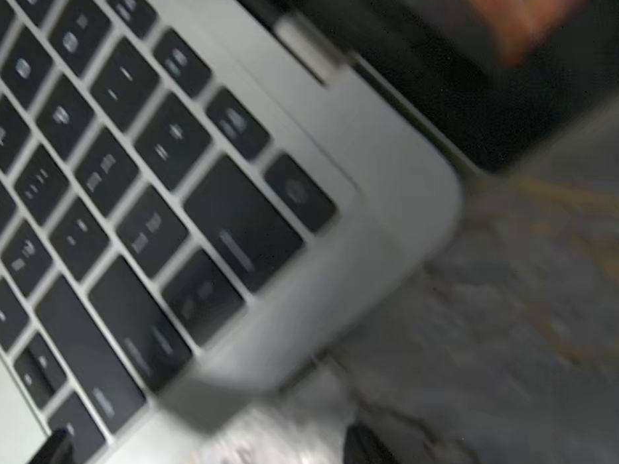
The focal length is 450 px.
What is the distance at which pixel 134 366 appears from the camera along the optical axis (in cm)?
10.8

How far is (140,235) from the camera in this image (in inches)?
4.07

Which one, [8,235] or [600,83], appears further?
[8,235]

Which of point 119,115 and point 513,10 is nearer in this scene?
point 513,10

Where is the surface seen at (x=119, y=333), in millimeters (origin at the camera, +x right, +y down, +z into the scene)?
(-49, 24, 108)

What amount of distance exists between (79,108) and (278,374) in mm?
78

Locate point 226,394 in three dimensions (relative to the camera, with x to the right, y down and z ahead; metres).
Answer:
(-0.020, 0.035, 0.103)

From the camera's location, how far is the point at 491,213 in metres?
0.09

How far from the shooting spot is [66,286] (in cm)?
11.1

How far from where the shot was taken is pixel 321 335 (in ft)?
0.32

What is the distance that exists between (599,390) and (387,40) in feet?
0.23

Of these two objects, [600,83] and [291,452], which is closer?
[600,83]

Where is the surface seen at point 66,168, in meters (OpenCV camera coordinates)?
(-0.065, -0.016, 0.107)

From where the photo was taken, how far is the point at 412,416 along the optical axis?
10.2 cm

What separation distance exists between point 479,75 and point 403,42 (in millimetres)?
14

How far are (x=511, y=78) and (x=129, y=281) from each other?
3.50 inches

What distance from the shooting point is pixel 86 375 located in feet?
0.37

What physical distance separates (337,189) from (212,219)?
2.8cm

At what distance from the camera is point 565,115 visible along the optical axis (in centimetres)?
8.2

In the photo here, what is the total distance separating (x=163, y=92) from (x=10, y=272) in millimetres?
70

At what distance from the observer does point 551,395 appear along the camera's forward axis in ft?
0.31
